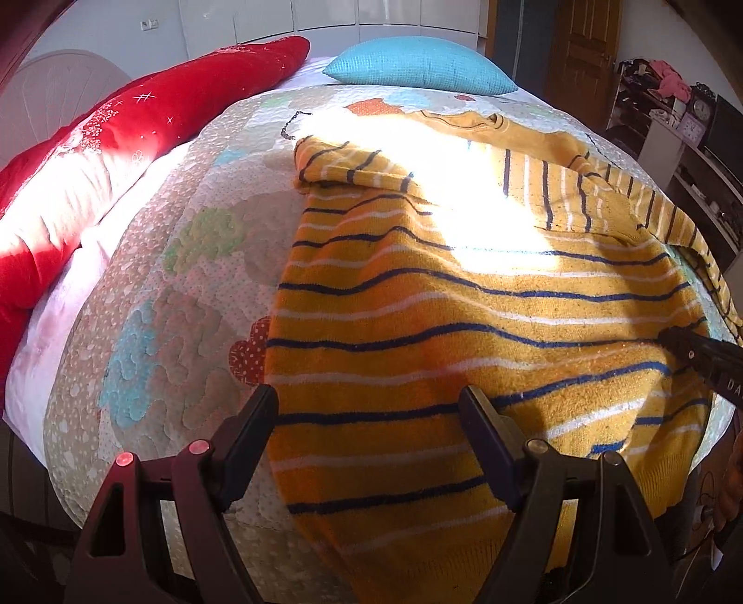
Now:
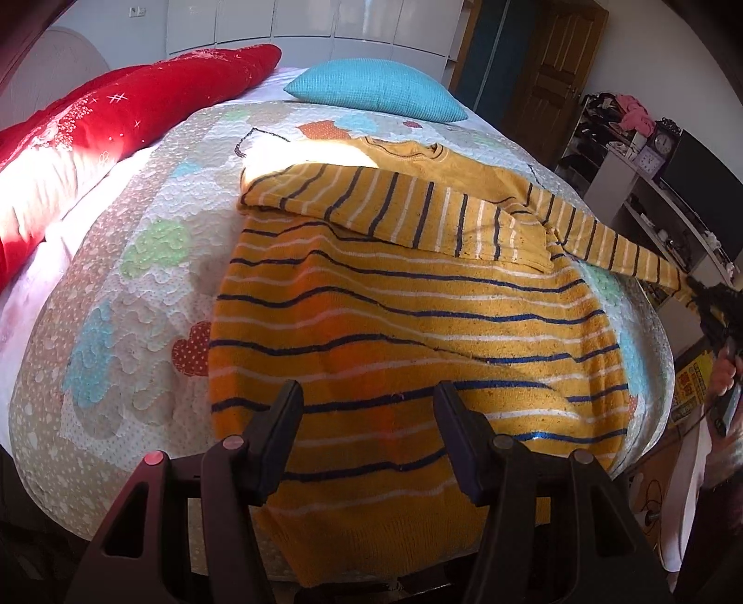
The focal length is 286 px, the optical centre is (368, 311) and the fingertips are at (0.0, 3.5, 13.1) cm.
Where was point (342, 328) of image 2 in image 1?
[437, 314]
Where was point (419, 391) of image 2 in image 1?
[541, 389]
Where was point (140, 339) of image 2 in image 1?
[188, 343]
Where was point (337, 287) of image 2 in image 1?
[426, 266]
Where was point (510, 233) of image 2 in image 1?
[596, 202]
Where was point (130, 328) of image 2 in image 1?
[176, 330]
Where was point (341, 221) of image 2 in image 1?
[419, 193]
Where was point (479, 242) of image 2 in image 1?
[569, 213]
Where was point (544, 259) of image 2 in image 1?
[630, 229]
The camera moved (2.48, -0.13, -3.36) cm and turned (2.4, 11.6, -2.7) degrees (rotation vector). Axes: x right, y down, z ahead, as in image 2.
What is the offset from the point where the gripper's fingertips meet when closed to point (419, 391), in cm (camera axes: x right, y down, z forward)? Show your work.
Match in image 1: (541, 389)
Lens distortion: too large to triangulate
Depth ≈ 15.3 cm
Right of the camera ≈ 2.8 cm
Down from the camera ≈ 4.5 cm
Offset = (right, down, depth) − fingertips = (2.8, 4.5, 15.3) − (0.0, 3.5, 13.1) = (2.8, 1.0, 2.2) cm
If I closed now, would that point be between the fingertips? no
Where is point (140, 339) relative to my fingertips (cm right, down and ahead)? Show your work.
Match in image 1: (188, 343)
Lens distortion: too large to triangulate
Depth ≈ 16.4 cm
Right of the camera ≈ -17.2 cm
Down from the camera ≈ 2.1 cm
Offset = (right, down, depth) − fingertips = (-17.2, 2.1, 16.4) − (0.0, 3.5, 13.1) = (-17.2, -1.4, 3.3) cm
If I closed now, would that point be between the fingertips? no
